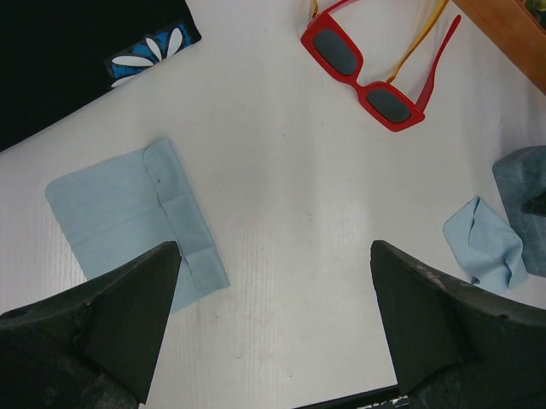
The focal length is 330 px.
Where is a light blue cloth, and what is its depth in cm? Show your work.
Position in the image: (130, 204)
Endpoints: (78, 261), (199, 210)
Size in the image = √((199 - 78)² + (261 - 210)²) = 131 px
True size ≈ 10.2 cm
Depth = focal length · true size / size in the image = 330 · 10.2 / 131 = 25.7 cm
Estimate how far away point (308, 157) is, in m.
0.33
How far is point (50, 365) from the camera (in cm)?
6.4
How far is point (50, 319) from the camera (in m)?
0.07
